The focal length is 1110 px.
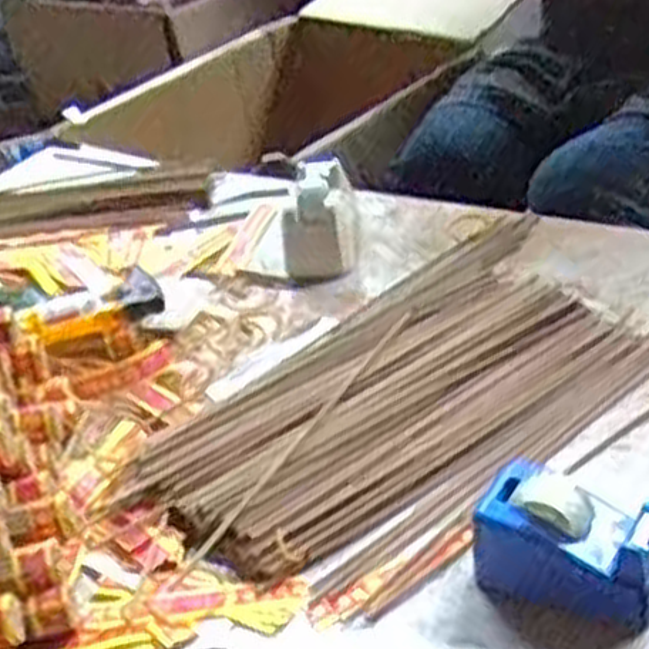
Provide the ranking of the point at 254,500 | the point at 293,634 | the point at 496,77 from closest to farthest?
the point at 293,634 → the point at 254,500 → the point at 496,77

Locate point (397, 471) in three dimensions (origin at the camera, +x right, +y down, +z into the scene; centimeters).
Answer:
(4.5, 9.1, 68.6)

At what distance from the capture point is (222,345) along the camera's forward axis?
32.95 inches

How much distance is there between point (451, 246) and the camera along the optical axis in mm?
911

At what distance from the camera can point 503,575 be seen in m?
0.573

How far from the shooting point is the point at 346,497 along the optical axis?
666 mm

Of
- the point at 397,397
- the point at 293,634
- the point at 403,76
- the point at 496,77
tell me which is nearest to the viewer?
the point at 293,634

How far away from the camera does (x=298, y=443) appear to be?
69.9cm

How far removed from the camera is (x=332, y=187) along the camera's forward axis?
0.956m

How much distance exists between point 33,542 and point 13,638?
57 mm

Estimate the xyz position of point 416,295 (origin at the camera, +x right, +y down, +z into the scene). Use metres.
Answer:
(0.069, -0.022, 0.835)

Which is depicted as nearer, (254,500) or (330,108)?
(254,500)

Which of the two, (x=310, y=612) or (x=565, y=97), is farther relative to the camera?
(x=565, y=97)

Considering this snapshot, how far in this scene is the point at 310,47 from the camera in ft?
4.779

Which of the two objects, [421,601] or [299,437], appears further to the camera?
[299,437]

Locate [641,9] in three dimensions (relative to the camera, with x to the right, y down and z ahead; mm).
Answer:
(325, -323, 1131)

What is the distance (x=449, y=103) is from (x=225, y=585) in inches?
24.03

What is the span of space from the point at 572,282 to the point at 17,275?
44.3 cm

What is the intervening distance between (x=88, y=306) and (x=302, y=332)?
154 mm

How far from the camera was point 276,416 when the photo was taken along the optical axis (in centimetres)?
72.3

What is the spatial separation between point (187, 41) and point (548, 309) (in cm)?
143.8

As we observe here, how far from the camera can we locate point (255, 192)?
1039mm

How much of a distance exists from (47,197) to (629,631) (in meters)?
0.739
